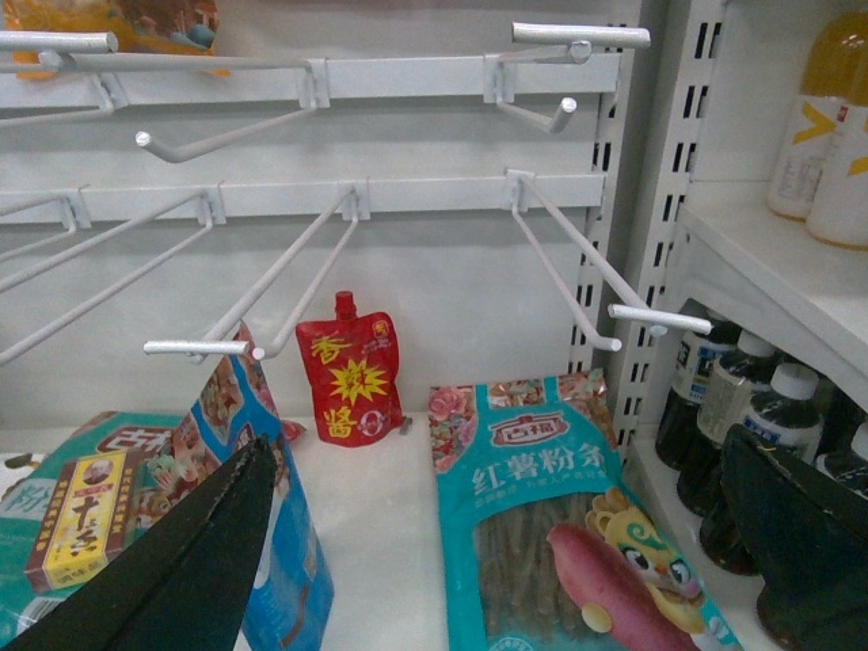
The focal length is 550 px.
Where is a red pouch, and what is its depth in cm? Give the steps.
Position in the image: (347, 351)
Opposite edges: (308, 378), (398, 358)
Size in pixels = √((398 - 308)² + (378 - 358)²) = 92 px
Real size ≈ 9.3 cm
Distance from the camera = focal length × real size / size in pixels = 550 × 9.3 / 92 = 55.6 cm
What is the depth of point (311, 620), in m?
0.386
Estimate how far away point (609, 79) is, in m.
0.446
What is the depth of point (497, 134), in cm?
48.7
